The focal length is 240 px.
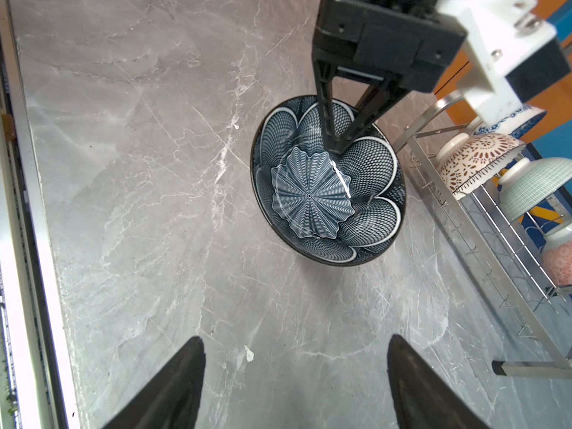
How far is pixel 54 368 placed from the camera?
0.621 ft

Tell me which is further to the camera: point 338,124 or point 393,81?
point 338,124

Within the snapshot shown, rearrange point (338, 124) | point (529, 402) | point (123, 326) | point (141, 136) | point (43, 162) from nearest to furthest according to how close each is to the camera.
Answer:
point (338, 124)
point (123, 326)
point (43, 162)
point (141, 136)
point (529, 402)

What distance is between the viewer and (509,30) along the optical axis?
0.432 feet

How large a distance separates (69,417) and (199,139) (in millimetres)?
251

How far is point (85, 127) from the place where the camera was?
0.259 m

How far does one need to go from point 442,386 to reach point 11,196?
0.324 meters

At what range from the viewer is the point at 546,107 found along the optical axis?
429mm

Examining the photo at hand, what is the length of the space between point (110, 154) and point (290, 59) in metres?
0.314

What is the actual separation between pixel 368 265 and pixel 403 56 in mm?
247

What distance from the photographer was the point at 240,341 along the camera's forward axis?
23.2 centimetres

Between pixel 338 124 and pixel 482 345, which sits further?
pixel 482 345

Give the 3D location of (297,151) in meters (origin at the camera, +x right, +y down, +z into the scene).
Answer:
(0.009, -0.048, 0.198)

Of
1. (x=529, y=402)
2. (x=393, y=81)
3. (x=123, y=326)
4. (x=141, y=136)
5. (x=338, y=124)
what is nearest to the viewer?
(x=393, y=81)

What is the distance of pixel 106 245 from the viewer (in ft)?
0.742

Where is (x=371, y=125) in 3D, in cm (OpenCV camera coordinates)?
(6.5, -6.4, 18.3)

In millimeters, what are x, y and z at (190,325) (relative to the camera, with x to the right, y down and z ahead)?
(-85, 92, 224)

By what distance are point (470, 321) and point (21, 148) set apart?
0.551m

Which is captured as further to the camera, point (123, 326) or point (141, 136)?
point (141, 136)

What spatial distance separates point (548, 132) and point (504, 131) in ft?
0.677

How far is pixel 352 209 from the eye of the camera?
7.81 inches

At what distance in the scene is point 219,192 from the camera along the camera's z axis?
0.281 m

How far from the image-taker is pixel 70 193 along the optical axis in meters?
0.232
